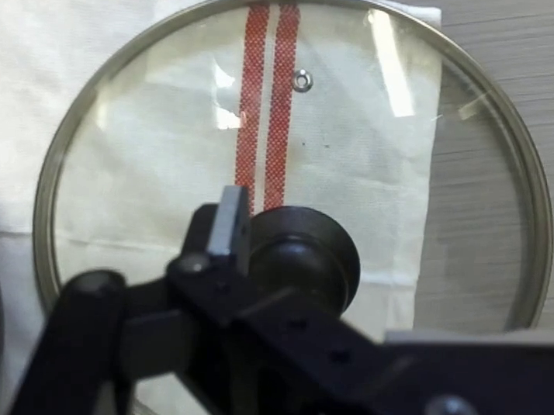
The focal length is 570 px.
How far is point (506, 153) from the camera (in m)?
0.270
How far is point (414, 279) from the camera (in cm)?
28.1
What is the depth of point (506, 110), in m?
0.260
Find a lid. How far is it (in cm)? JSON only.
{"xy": [292, 92], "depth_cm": 26.8}
